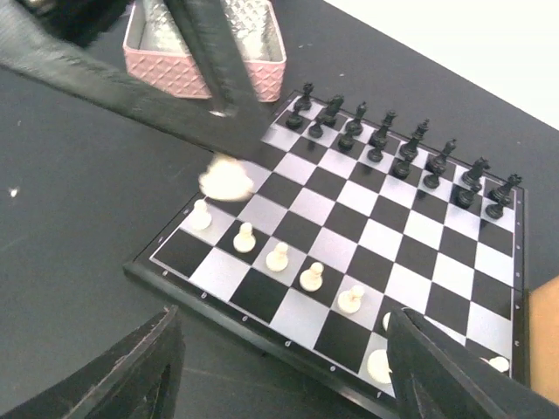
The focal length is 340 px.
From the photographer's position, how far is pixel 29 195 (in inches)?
10.71

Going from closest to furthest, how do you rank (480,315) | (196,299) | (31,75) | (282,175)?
(31,75) < (196,299) < (480,315) < (282,175)

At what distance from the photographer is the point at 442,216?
1.012 feet

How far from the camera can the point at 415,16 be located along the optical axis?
1.872 ft

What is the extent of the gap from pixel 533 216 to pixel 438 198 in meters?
0.118

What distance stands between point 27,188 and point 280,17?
0.469 metres

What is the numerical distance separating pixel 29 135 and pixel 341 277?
0.306 m

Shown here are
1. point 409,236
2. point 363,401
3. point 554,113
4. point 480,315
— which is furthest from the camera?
point 554,113

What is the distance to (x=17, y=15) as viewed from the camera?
73 mm

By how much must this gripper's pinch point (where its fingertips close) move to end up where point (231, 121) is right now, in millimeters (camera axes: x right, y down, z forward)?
(-16, -60, 7)

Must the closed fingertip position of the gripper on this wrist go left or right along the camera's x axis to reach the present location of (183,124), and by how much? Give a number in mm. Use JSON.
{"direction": "left", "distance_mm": 29}

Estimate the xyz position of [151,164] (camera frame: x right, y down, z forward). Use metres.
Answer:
(-0.114, -0.042, 0.313)

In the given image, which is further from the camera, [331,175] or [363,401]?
[331,175]

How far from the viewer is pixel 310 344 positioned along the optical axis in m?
0.218

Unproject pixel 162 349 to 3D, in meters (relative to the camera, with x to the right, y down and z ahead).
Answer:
(-0.026, 0.032, 0.079)

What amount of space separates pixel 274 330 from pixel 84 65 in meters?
0.184

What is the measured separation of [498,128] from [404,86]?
13.5 cm

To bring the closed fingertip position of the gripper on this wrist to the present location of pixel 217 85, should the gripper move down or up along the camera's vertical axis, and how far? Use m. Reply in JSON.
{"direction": "up", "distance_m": 0.071}

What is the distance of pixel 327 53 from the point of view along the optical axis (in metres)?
0.508

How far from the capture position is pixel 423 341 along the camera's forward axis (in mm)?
72

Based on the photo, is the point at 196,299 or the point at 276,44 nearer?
the point at 196,299

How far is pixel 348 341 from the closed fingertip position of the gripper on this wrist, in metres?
0.145

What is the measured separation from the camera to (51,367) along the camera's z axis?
0.660 ft

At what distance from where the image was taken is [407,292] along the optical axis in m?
0.253

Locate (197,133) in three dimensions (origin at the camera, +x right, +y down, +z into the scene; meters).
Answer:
(-0.023, -0.022, 0.100)

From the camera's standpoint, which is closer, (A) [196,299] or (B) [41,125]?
(A) [196,299]

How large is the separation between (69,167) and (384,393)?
302mm
